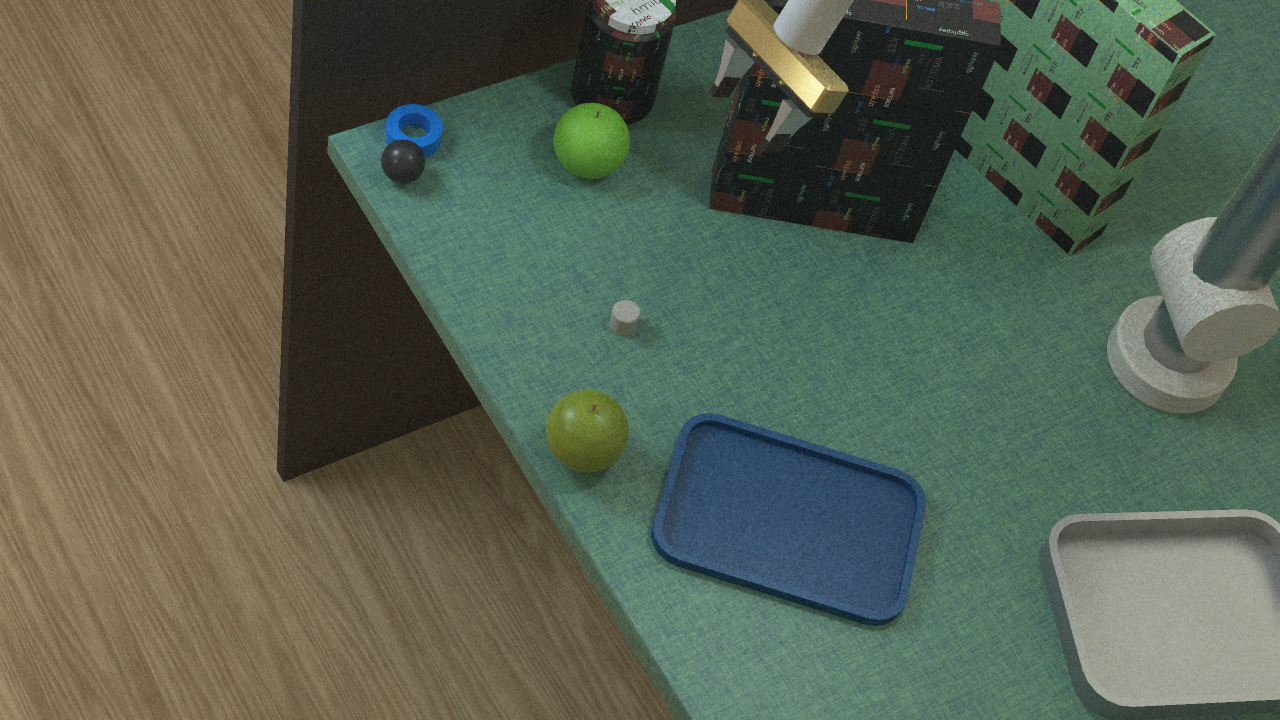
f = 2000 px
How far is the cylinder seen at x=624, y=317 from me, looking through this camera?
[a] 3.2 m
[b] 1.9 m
b

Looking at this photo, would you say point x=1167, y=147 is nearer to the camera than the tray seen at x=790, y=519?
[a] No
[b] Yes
a

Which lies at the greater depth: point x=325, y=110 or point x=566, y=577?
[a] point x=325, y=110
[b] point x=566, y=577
b

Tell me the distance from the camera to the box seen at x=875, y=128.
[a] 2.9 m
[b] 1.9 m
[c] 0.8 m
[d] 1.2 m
b

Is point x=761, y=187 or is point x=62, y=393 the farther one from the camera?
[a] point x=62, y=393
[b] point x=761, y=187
a

